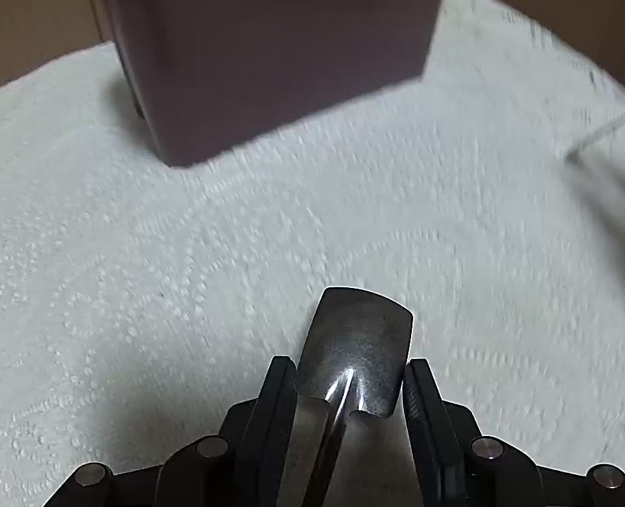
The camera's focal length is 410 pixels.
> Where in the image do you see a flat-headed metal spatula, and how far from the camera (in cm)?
357,344, 14.0 cm
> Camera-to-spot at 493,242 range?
18.9 cm.
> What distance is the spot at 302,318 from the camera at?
17.2 cm.
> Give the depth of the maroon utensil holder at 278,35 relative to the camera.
18.9 cm.
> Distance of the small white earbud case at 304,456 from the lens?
Not visible.
